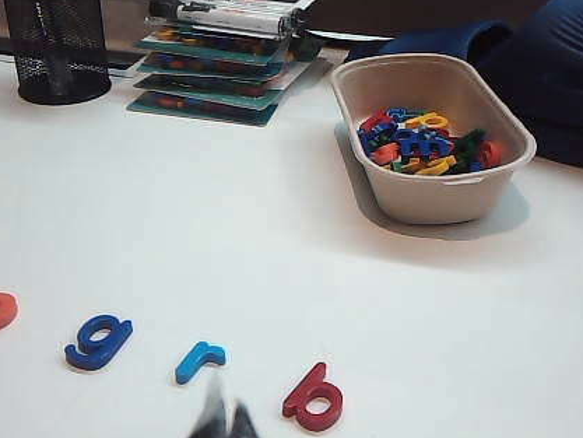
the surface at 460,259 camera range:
0.39 m.
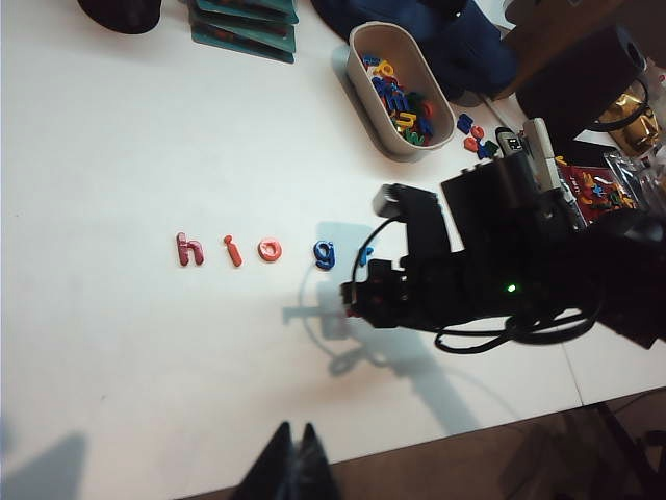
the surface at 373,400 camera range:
0.48 m.
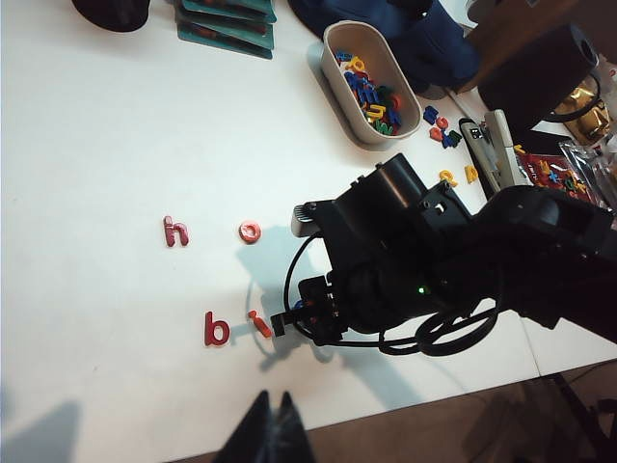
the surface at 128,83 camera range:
0.50 m.
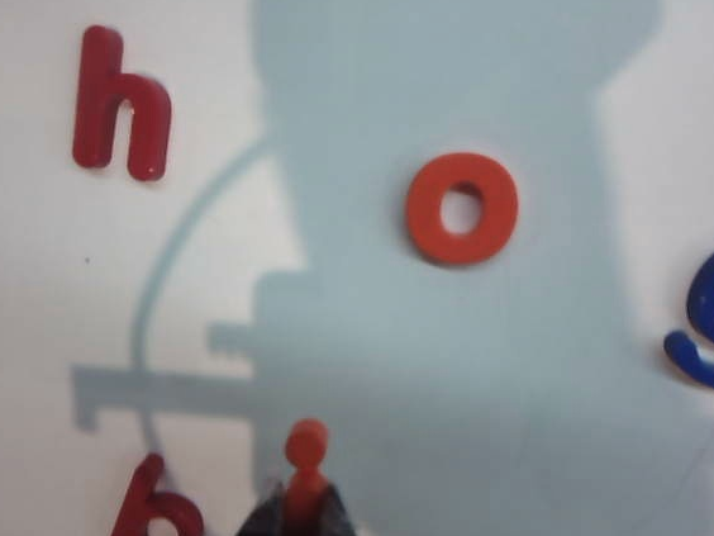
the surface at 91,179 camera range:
0.14 m.
